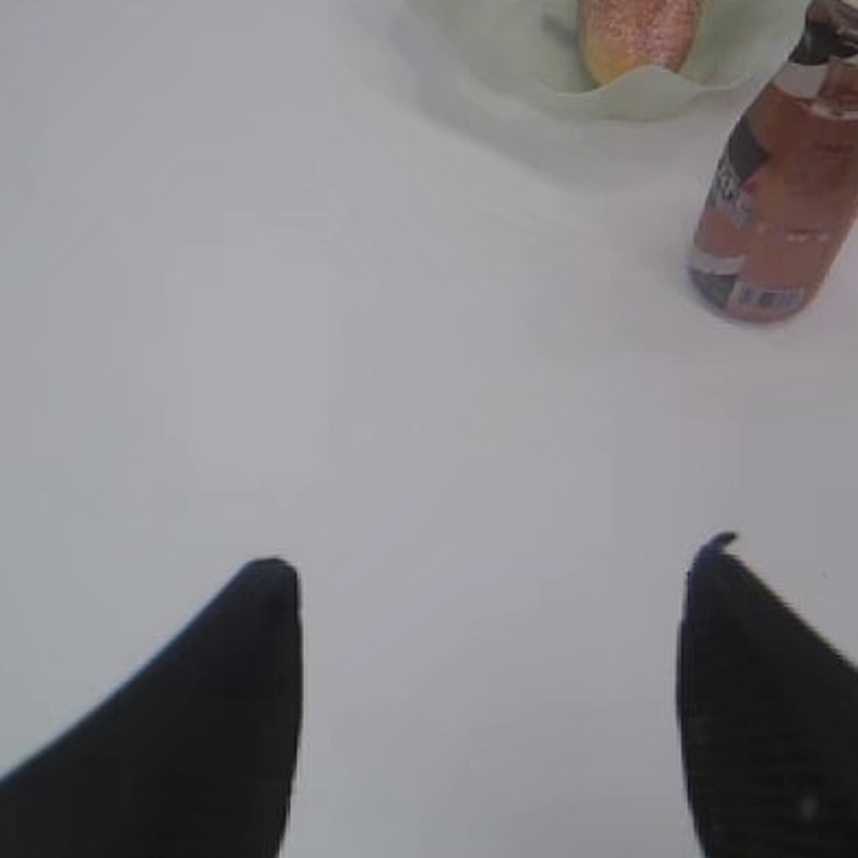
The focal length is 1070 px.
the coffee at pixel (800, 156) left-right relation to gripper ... right
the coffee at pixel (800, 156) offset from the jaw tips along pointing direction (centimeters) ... 29.1
